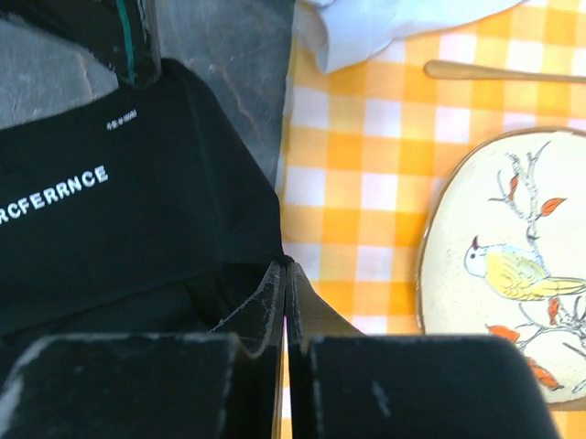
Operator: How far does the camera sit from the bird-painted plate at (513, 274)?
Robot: 25.7 centimeters from the camera.
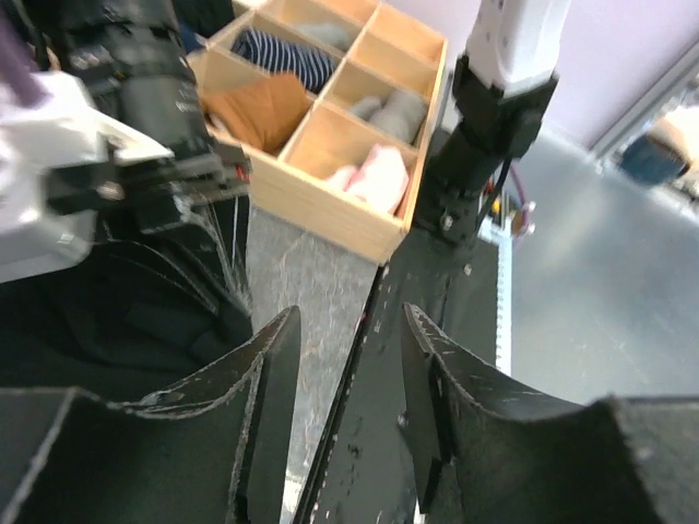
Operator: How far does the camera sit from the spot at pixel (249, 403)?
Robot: 8.1 centimeters from the camera.
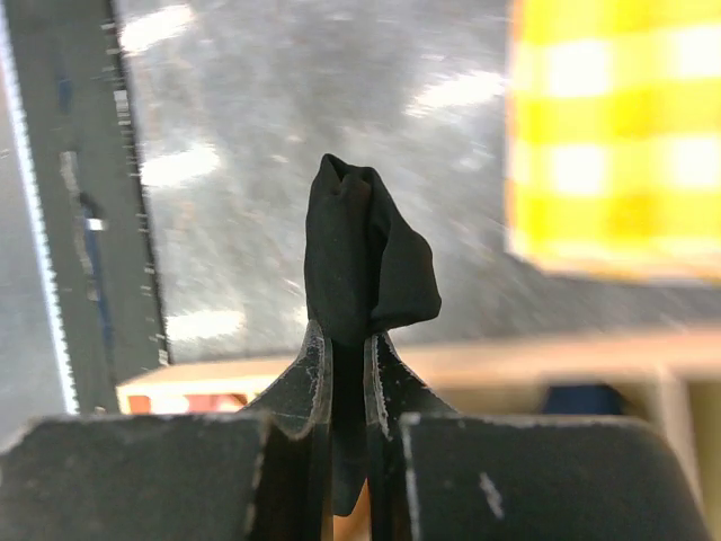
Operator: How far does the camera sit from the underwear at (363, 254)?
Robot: 12.7 centimeters from the camera.
